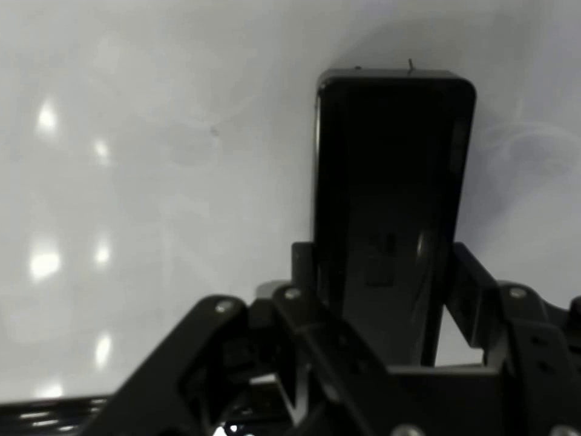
Is the separation between the surface at (310, 253) and the camera under 2.5 inches?
1: No 2: Yes
=> 1
Is the separation between the surface at (239, 192) and the camera under 10 inches?
1: No 2: Yes
=> 2
Is the separation between the surface at (89, 195) and the camera under 10 inches?
1: Yes 2: No
=> 1
